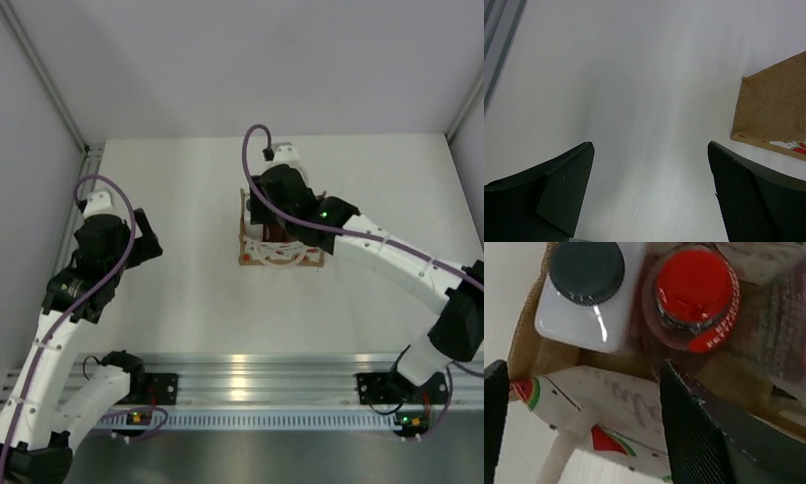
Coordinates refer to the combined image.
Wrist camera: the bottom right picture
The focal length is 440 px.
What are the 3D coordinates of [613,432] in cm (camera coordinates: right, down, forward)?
(-1.8, 3.7, 24.4)

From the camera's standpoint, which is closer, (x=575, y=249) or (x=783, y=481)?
(x=783, y=481)

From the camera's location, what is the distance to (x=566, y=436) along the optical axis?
8.64 inches

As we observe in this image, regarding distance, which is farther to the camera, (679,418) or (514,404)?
(514,404)

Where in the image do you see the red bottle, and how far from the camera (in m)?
[692, 295], 0.163 m

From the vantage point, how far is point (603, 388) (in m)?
0.281

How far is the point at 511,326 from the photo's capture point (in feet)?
1.220

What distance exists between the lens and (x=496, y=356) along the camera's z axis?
1.221ft

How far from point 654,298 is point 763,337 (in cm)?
6.3

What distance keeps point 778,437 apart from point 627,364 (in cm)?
26.2

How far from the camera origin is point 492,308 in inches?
14.67

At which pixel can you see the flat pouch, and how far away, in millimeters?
[799,321], 191 millimeters

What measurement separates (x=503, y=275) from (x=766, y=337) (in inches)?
9.71

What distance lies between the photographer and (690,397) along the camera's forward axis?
113 millimetres

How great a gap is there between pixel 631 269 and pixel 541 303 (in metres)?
0.047

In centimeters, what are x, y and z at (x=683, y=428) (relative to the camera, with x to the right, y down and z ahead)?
(1.0, 1.7, 11.8)

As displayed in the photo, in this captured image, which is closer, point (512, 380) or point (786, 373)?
point (786, 373)

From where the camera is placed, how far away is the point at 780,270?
0.224m

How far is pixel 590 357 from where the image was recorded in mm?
334
